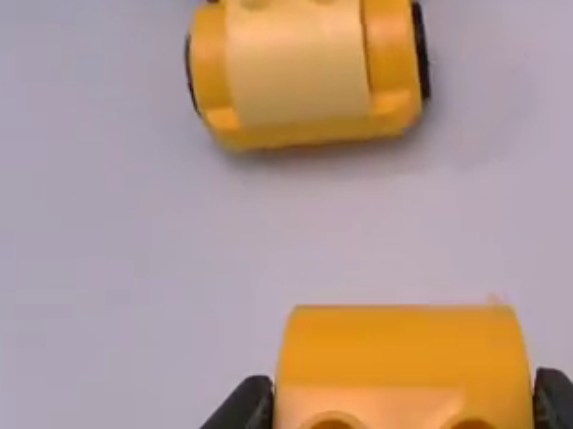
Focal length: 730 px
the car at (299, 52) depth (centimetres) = 17.3
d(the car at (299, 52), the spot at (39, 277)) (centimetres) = 8.7
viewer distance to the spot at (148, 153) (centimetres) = 21.0
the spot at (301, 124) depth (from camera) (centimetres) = 18.4
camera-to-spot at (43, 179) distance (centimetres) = 21.3
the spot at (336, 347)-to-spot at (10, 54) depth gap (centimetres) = 15.1
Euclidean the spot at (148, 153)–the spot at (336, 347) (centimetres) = 12.9
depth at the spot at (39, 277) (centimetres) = 19.5
